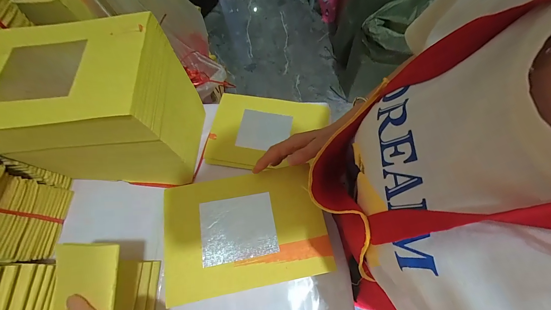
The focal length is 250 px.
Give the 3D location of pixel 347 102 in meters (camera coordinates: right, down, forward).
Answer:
(0.472, -0.349, 1.646)

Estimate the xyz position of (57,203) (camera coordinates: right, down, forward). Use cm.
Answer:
(-38.6, 8.6, 44.1)

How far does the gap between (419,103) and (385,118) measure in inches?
1.17

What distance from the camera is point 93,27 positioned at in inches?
12.72

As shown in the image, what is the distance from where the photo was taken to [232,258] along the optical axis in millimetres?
346

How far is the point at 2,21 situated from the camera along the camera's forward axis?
381 mm

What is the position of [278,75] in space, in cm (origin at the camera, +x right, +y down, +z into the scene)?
(2.3, -56.2, 176.7)

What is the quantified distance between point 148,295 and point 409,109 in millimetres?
434

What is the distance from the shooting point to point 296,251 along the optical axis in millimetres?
347

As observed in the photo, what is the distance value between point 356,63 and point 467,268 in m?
1.55

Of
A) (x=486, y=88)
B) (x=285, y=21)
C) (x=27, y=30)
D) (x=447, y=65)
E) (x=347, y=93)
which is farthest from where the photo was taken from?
(x=285, y=21)

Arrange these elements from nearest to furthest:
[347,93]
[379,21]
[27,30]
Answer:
[27,30] → [379,21] → [347,93]

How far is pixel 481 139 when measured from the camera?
6.36 inches

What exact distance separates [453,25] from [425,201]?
0.15 m

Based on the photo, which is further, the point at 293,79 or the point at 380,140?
the point at 293,79

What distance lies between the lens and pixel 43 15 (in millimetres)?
427

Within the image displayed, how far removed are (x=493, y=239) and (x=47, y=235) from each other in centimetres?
58.5

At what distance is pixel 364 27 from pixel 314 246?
115.9 cm

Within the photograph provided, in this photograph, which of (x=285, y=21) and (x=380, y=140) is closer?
(x=380, y=140)

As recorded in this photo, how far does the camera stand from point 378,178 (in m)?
0.22

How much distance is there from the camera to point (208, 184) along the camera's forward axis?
1.269 feet

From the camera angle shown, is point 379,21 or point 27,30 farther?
point 379,21

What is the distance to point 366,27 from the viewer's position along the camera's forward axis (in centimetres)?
116.8
